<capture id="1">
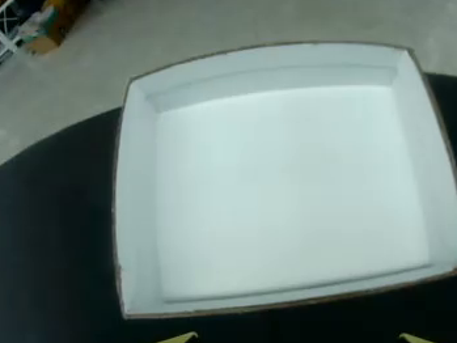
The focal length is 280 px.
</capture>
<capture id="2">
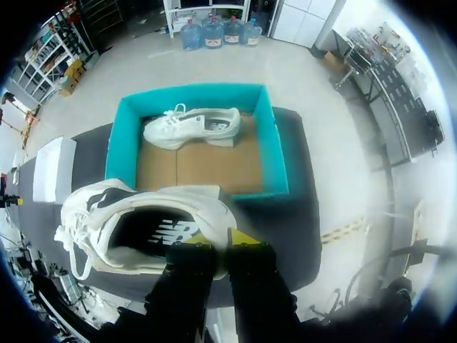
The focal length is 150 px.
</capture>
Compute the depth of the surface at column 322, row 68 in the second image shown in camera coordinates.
~163.7 centimetres

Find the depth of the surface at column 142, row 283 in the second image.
~36.0 centimetres

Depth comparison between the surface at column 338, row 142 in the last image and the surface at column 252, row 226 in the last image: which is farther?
the surface at column 338, row 142 in the last image

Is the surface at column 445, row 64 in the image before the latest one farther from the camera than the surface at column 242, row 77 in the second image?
no

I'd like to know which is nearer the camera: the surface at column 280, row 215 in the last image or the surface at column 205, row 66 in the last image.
the surface at column 280, row 215 in the last image

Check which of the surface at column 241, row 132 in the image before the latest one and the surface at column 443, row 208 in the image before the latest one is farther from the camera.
the surface at column 241, row 132 in the image before the latest one

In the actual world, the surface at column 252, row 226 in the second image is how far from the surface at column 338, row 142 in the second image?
~166.1 centimetres

